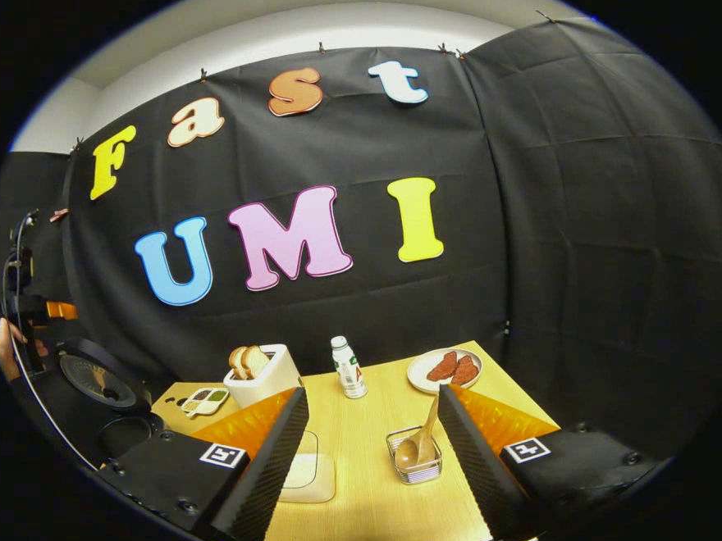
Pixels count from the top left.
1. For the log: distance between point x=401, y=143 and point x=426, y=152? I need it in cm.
9.7
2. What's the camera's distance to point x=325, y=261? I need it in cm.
85.0
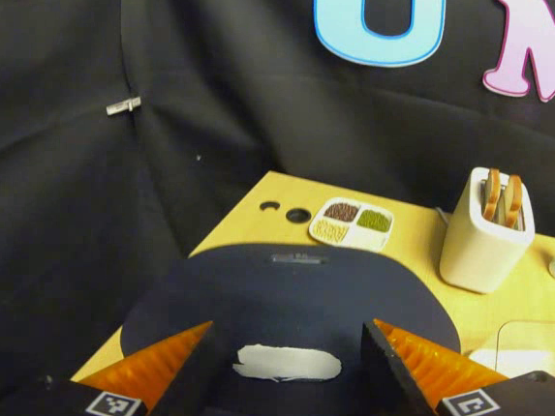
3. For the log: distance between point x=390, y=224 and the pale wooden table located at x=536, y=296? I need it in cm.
38.1
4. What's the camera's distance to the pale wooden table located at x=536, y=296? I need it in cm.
43.8
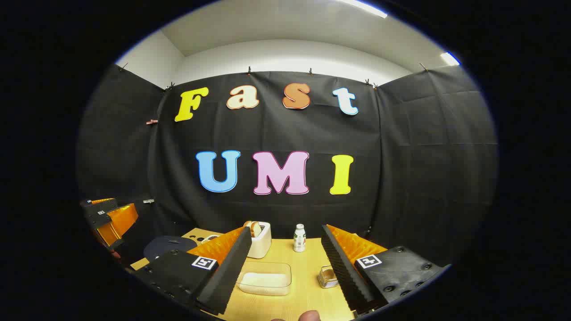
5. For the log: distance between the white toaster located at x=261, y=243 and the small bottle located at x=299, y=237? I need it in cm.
19.8
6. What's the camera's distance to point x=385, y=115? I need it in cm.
98.8
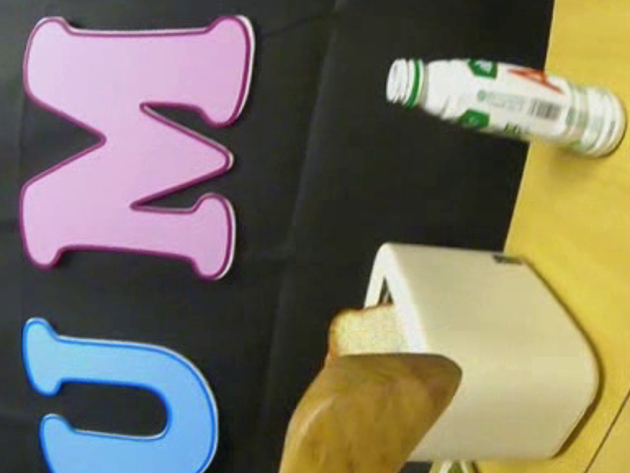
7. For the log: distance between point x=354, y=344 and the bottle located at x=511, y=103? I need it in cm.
24.3
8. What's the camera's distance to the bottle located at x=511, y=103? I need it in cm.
36.6
